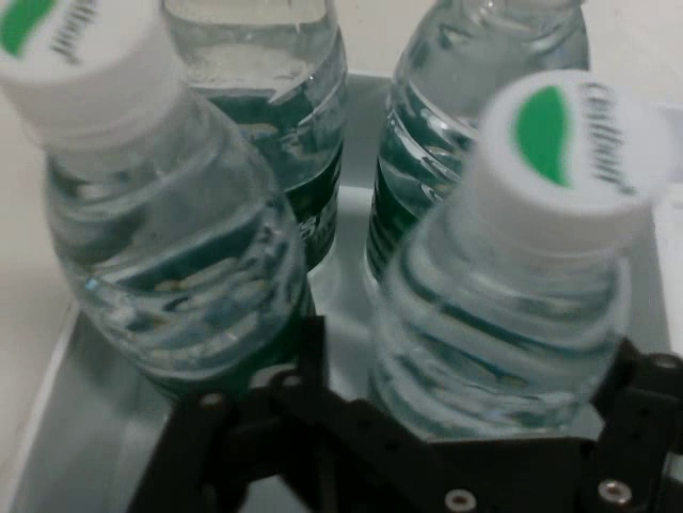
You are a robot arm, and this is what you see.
**Checking: how far is the point at [584, 166] from my camera right now? Roughly is fine. Answer in a sentence.**
The point at [584, 166] sits 0.11m from the camera.

**camera to the point at [154, 435] distance pls
Roughly is fine. Answer in a sentence.**
In this image, the depth of the point at [154, 435] is roughly 0.26m.

**What's the camera's distance to the point at [124, 159]? Roughly is fine. Answer in a sentence.**
The scene depth at the point at [124, 159] is 0.12m.

**How far is the point at [430, 175] from where the picture was taken? Roughly is fine. Answer in a sentence.**
The point at [430, 175] is at a depth of 0.19m.

**whats closer to the camera the point at [415, 258] or the point at [130, 216]
Answer in a sentence.**
Out of the point at [415, 258] and the point at [130, 216], closest to the camera is the point at [130, 216].

**How far away from the viewer does the point at [566, 94] sit? Roughly is fine. Answer in a sentence.**
The point at [566, 94] has a depth from the camera of 0.12m.

